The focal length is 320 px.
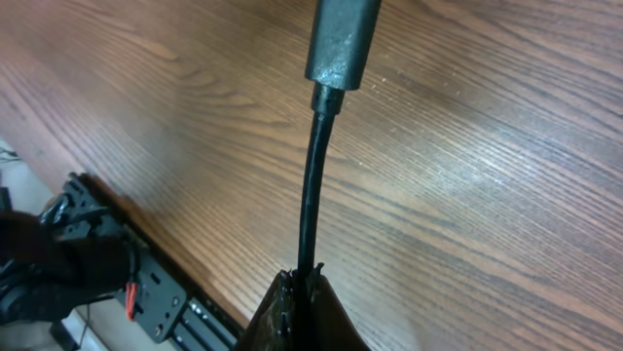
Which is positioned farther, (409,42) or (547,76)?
(409,42)

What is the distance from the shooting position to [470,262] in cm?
25.4

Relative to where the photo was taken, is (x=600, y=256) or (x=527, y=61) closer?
(x=600, y=256)

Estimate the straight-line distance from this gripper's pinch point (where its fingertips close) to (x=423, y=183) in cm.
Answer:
20.5

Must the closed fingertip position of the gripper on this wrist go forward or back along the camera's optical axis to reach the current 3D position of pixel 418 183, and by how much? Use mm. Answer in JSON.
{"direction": "forward", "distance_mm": 179}

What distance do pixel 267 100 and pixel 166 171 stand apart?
0.502 ft

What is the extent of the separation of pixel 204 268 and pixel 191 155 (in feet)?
0.424

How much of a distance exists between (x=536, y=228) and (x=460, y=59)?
0.149 m

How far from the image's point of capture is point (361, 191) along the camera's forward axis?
0.291 m

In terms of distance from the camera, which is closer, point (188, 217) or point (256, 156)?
point (256, 156)

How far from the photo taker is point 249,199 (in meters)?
0.334

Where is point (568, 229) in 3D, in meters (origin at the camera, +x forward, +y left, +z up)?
(0.232, -0.193, -0.041)

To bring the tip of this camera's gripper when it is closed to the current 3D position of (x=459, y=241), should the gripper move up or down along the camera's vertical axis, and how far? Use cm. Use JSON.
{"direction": "down", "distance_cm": 2.0}

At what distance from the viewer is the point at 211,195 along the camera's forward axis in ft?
1.156

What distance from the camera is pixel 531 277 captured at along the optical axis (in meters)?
0.238

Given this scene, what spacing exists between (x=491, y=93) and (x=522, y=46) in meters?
0.043

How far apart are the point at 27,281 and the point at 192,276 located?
146mm

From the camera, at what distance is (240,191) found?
33.9cm

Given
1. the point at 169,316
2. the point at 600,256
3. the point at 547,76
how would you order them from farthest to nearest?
the point at 169,316
the point at 547,76
the point at 600,256

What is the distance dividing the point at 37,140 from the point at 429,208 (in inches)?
22.37

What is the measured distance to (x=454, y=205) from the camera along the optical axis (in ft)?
0.858

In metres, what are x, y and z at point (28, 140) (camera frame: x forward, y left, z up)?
(0.490, 0.439, 0.052)

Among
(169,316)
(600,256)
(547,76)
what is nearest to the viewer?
(600,256)

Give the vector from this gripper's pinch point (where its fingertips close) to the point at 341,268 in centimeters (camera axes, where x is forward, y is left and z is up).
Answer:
(19.7, -3.0, -5.2)

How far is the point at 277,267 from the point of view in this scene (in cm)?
31.6

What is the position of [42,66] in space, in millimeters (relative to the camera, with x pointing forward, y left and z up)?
(492, 419, 168)

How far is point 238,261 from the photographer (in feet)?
1.091
